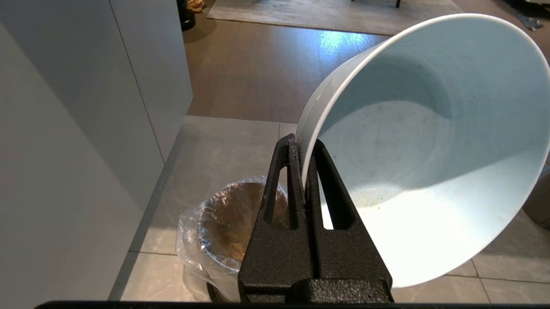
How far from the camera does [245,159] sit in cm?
102.8

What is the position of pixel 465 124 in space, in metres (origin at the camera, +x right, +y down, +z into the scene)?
(0.132, -0.023, 0.189)

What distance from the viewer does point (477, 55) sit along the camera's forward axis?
14.6cm

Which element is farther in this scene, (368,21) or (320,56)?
(368,21)

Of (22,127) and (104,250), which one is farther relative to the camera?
(104,250)

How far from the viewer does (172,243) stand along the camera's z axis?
0.798 meters

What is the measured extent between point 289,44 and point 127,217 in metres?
1.392

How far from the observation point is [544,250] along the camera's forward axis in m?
0.852

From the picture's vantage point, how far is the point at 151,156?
75.7 cm

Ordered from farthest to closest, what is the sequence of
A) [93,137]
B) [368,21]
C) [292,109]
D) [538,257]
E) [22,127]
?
[368,21]
[292,109]
[538,257]
[93,137]
[22,127]

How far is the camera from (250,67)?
1.475 meters

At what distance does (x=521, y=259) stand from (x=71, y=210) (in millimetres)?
1168

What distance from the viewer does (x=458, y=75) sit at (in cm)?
16.9

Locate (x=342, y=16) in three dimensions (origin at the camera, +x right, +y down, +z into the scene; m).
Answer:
(0.517, -1.048, 2.050)

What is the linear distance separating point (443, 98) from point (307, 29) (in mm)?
1861

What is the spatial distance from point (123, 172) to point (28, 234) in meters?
0.249

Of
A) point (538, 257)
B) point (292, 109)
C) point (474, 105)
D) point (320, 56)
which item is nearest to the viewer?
point (474, 105)

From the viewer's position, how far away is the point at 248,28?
1799mm

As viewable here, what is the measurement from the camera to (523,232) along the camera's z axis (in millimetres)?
890

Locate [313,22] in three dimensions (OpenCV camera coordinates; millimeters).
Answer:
(284, -945, 1939)

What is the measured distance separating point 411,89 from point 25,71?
45.0 cm

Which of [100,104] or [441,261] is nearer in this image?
[441,261]

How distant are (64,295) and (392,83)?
57.8 cm
